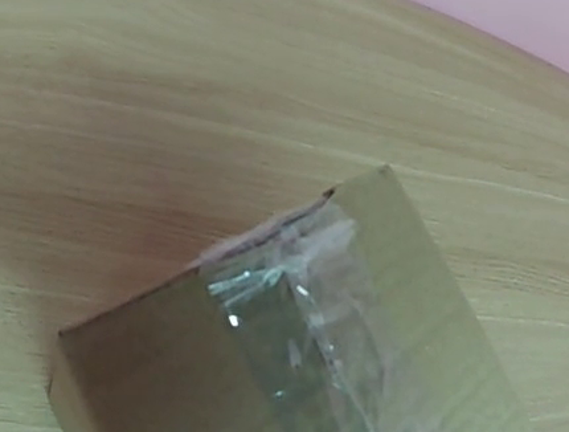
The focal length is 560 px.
Give me the range from the camera to the surface at (391, 304). Use centimeters.
The surface at (391, 304) sits about 17.7 centimeters away.
Give me the range from the camera to the surface at (380, 375). Use centimeters.
The surface at (380, 375) sits about 16.6 centimeters away.
Give me the range from the camera to the surface at (482, 102). Use centimeters.
The surface at (482, 102) sits about 51.6 centimeters away.
Give me the range from the camera to the surface at (355, 294). Use centimeters.
The surface at (355, 294) sits about 17.3 centimeters away.
Give me the range from the camera to the surface at (229, 139). Use centimeters.
The surface at (229, 139) sits about 37.7 centimeters away.
Give me the range from the camera to the surface at (11, 282). Use centimeters.
The surface at (11, 282) sits about 28.1 centimeters away.
Depth reading at the surface at (278, 11), in centimeters?
Roughly 44.7 centimeters from the viewpoint.
